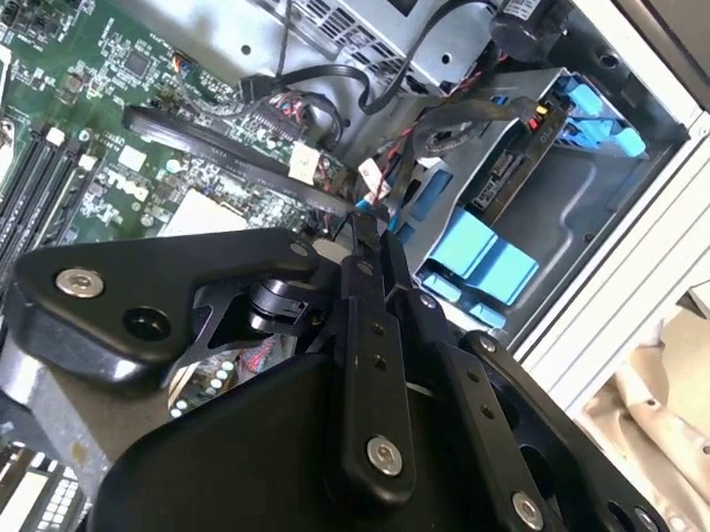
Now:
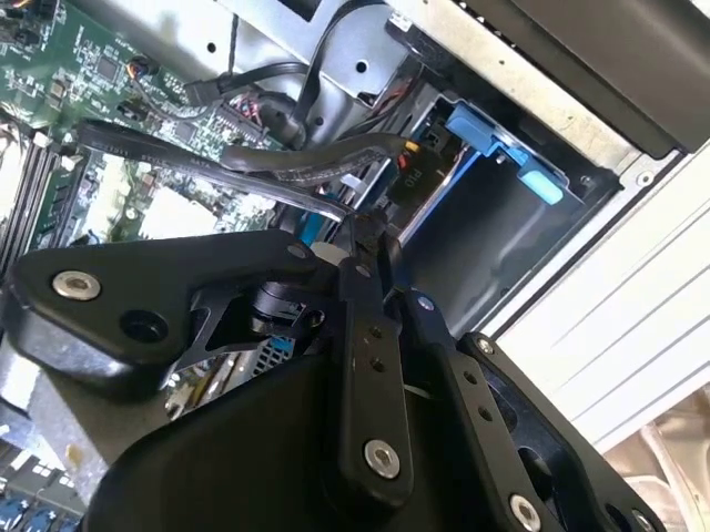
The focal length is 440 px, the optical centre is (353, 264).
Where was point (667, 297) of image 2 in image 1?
[614, 270]
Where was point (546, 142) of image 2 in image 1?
[637, 103]
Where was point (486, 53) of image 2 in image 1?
[618, 31]
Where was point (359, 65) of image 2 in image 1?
[444, 57]
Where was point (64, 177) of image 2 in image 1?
[80, 179]
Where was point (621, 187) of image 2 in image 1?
[689, 138]
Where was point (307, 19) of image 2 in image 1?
[405, 14]
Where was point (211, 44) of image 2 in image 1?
[245, 46]
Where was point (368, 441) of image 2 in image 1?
on the gripper
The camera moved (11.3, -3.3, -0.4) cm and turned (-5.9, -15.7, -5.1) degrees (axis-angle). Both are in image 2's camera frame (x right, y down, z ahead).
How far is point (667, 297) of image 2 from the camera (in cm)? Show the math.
Same point in image 1: (614, 270)
Lens distortion: small
Corrected for the turn = (614, 270) rotated by (5.9, 15.7, 5.1) degrees = (815, 256)
Shift in x = 815 - 667 = 148 px
Pixels from centre = 815 - 353 = 462 px
Depth = (focal length × move right - pixels from centre × move ahead) / shift = (440 × 11.3 - 462 × (-0.4)) / 148 = (4972 - (-184.8)) / 148 = 5156.8 / 148 = 34.8 cm
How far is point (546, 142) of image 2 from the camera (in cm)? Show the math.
Same point in image 1: (637, 103)
Lens distortion: small
Corrected for the turn = (637, 103) rotated by (5.9, 15.7, 5.1) degrees = (897, 36)
Shift in x = 897 - 546 = 351 px
Pixels from centre = 897 - 353 = 544 px
Depth = (focal length × move right - pixels from centre × move ahead) / shift = (440 × 11.3 - 544 × (-0.4)) / 351 = (4972 - (-217.6)) / 351 = 5189.6 / 351 = 14.8 cm
